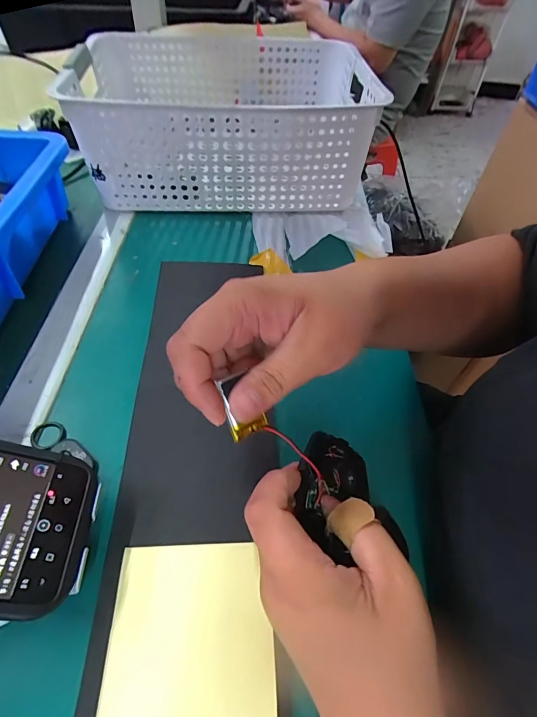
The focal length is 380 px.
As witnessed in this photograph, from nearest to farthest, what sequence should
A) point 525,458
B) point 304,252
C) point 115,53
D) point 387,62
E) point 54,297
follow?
point 525,458
point 54,297
point 304,252
point 115,53
point 387,62

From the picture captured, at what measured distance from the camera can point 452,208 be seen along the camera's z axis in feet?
3.656

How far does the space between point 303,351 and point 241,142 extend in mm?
315

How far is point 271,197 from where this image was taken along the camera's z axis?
46.6cm

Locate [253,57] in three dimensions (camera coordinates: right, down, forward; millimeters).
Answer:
(-22, -437, 556)

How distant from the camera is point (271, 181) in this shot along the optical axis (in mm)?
449

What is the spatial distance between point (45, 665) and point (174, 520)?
9.4 cm

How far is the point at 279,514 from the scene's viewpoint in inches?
6.54

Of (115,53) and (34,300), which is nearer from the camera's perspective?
(34,300)

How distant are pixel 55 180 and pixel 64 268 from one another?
0.104 m

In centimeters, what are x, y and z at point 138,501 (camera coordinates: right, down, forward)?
(-8.7, 9.5, 25.5)

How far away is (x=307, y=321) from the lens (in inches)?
7.20

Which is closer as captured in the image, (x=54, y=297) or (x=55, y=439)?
(x=55, y=439)

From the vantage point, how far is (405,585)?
0.173 metres

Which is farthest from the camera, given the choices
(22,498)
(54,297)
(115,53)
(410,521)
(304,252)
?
(115,53)

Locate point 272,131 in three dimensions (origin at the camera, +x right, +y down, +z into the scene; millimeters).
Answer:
(4, -234, 394)

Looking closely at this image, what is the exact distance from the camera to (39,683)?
19.9cm

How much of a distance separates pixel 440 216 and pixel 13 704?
1.280 meters

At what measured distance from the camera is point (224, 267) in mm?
409

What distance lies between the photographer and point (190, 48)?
1.762 feet

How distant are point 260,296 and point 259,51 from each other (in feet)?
1.807

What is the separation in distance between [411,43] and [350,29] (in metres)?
0.222

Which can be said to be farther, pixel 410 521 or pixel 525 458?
pixel 410 521
